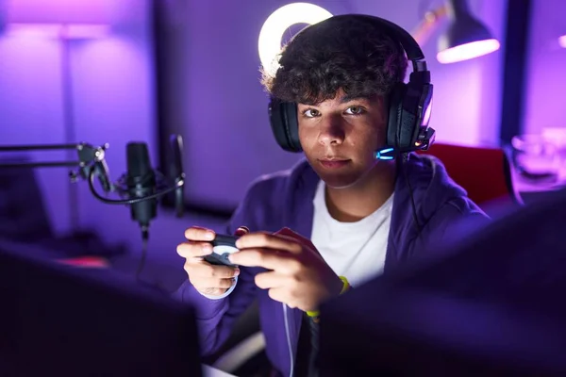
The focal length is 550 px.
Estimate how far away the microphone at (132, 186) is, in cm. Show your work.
Edges: (80, 173), (184, 174)
Actual span across the line of sight ≈ 22.1 cm
Apparent span = √((184 − 80)² + (174 − 173)²) = 104 px
Distance = focal length × actual span ÷ apparent span = 550 × 22.1 ÷ 104 = 116.9 cm
